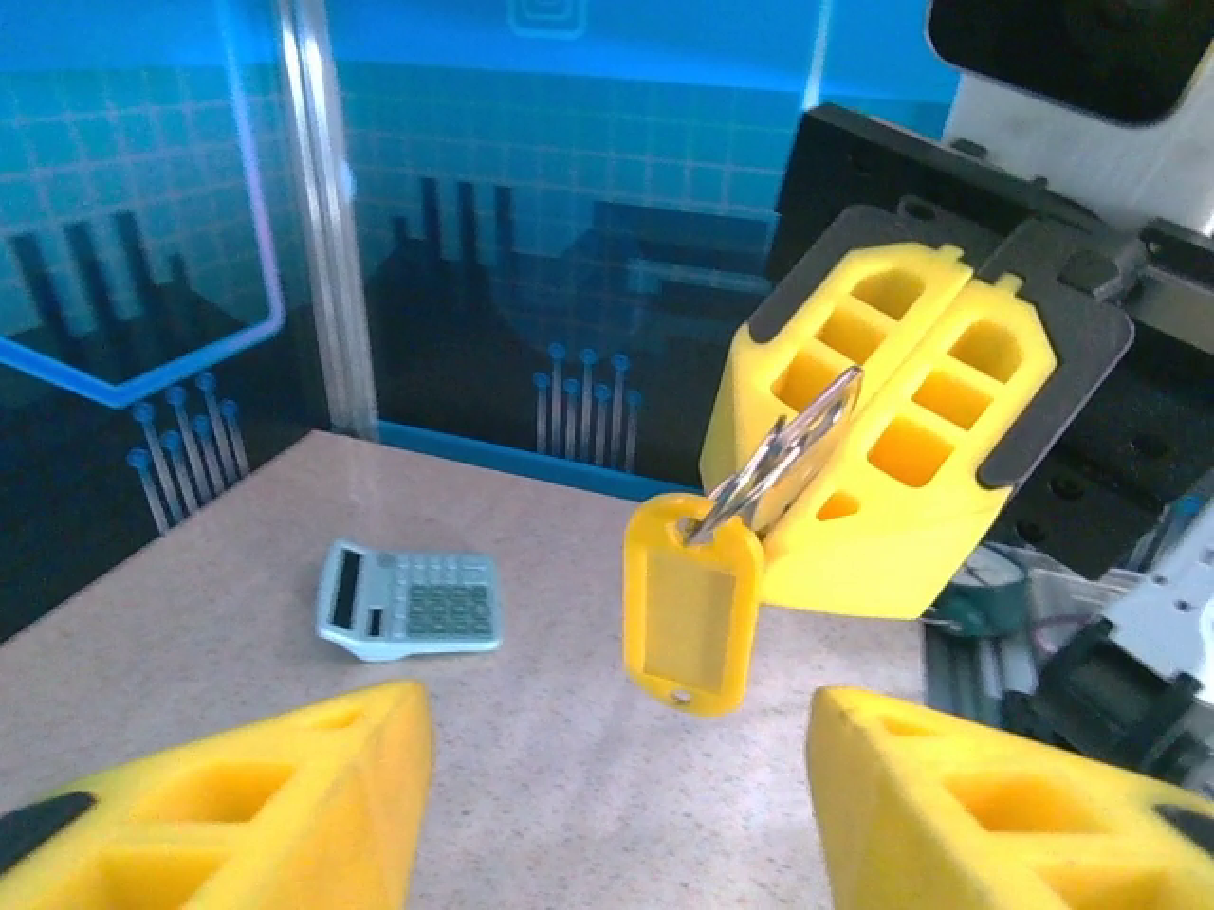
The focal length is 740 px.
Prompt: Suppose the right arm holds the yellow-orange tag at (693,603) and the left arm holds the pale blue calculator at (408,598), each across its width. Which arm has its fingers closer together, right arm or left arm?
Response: right arm

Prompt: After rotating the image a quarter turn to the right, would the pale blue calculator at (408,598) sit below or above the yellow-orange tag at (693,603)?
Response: above

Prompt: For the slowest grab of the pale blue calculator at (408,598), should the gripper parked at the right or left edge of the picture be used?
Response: right

